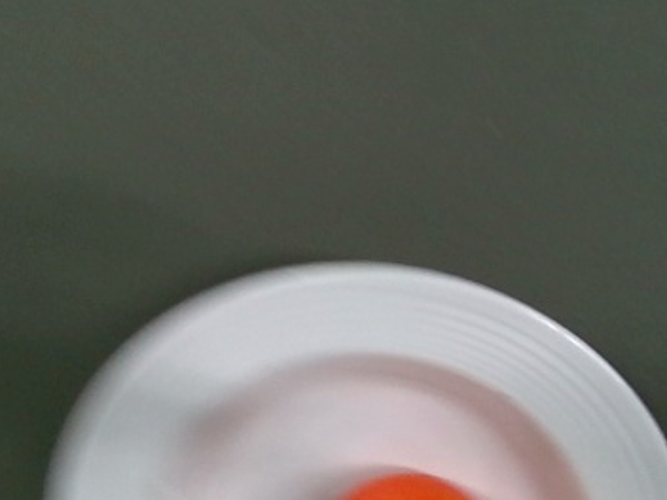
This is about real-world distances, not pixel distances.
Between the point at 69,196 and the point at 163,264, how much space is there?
41 millimetres

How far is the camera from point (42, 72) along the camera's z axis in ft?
0.838

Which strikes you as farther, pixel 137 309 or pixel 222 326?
pixel 137 309

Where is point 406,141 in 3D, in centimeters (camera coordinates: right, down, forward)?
(2.4, -3.6, 24.8)

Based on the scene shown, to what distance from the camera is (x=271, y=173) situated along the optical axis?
25.4 cm

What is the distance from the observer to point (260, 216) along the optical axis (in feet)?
0.845

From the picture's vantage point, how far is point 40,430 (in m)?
0.283

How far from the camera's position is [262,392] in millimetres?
250

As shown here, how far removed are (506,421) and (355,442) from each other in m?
0.053

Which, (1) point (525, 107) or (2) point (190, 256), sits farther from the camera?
(2) point (190, 256)

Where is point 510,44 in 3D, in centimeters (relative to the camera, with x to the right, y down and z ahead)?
(5.7, -6.5, 23.9)

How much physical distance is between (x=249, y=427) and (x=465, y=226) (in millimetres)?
103

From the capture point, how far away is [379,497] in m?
0.246

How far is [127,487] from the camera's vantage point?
0.840ft

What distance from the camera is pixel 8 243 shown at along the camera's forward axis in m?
0.269

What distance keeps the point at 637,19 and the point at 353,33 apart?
0.294 ft

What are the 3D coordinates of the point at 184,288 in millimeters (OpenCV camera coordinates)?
(-54, 14, 266)

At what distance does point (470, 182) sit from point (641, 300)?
72 mm

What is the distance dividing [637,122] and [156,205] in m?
0.164

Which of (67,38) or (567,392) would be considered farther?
(67,38)

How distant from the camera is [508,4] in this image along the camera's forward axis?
0.777ft
